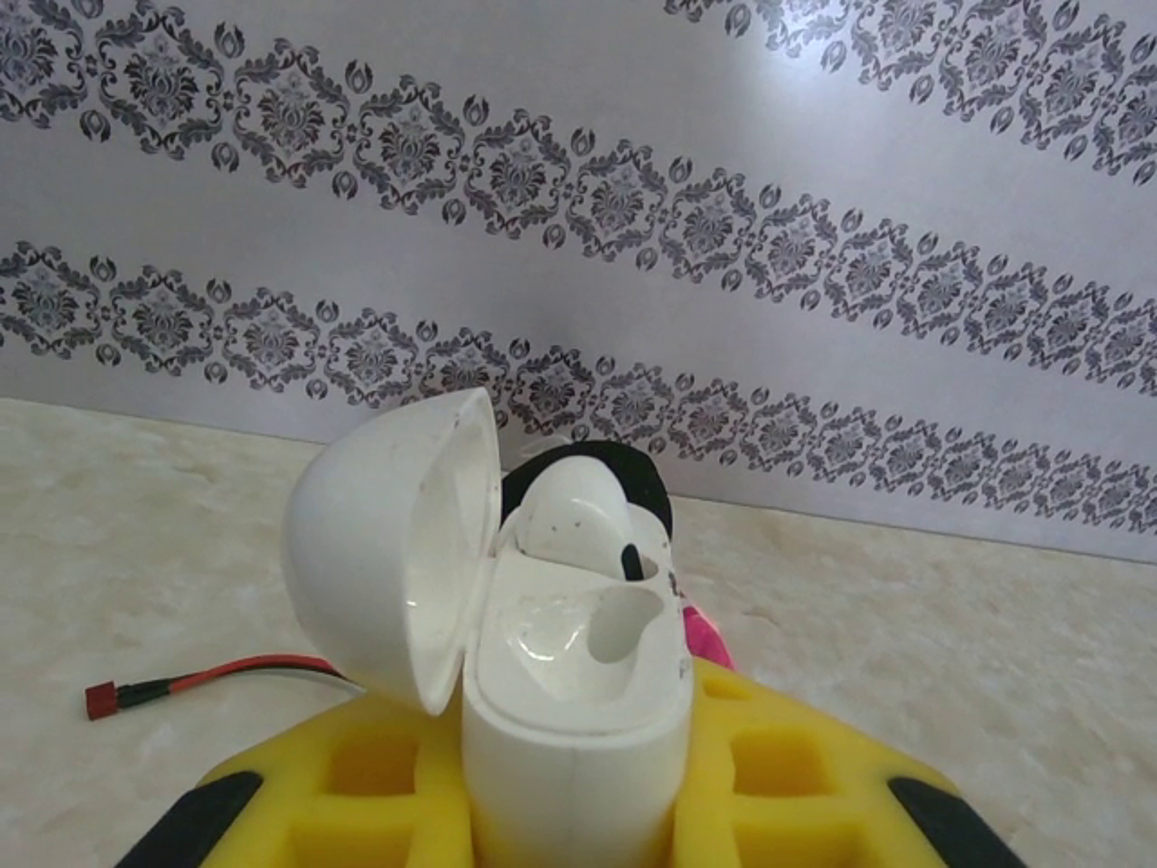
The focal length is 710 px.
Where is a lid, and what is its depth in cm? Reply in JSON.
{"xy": [395, 510], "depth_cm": 6.1}
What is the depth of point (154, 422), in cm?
44.9
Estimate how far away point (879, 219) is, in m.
0.443
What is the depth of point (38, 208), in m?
0.369
